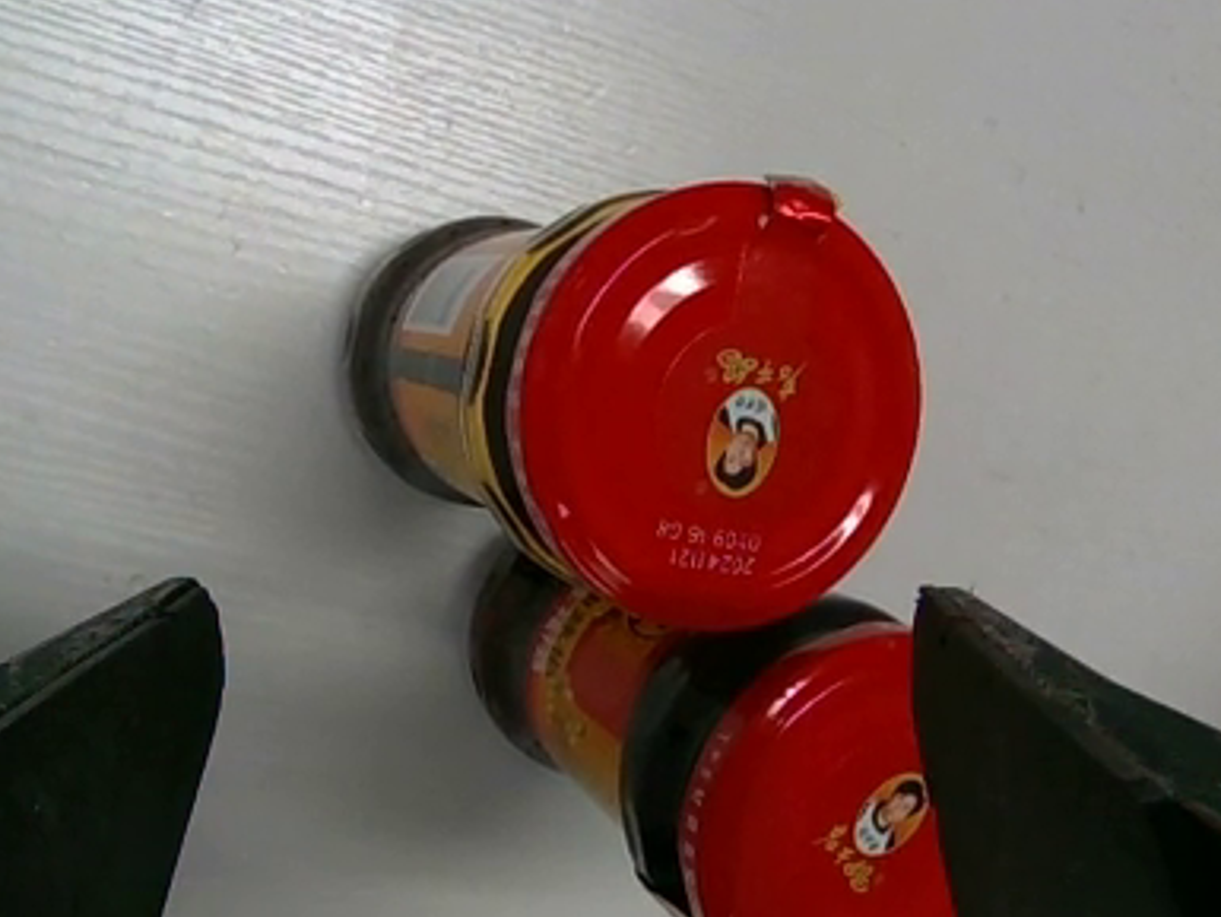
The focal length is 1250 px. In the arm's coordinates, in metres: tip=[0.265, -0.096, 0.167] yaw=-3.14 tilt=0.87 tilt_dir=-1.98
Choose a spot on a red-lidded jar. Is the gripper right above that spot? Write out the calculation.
Red-lidded jar: at (667, 379)
Going straight down, the gripper lands at: (301, 478)
Gap right in the image ~ 0.025 m
Gap up in the image ~ 0.027 m
Image right, in the arm's axes = (cos(yaw), sin(yaw)) = (cos(-3.14), sin(-3.14)) = (-1.000, -0.002)
Image up, in the arm's axes = (-sin(yaw), cos(yaw)) = (0.002, -1.000)
Move = gap right * image right + gap up * image up = 0.025 * (-1.000, -0.002) + 0.027 * (0.002, -1.000) = (-0.025, -0.027) m
Goal = tip + move = (0.265, -0.096) + (-0.025, -0.027) = (0.240, -0.123) m
Length of the move = sqrt((-0.025)**2 + (-0.027)**2) = 0.037 m
Lined up (within 0.02 m)? 0.037 >= 0.02, so no
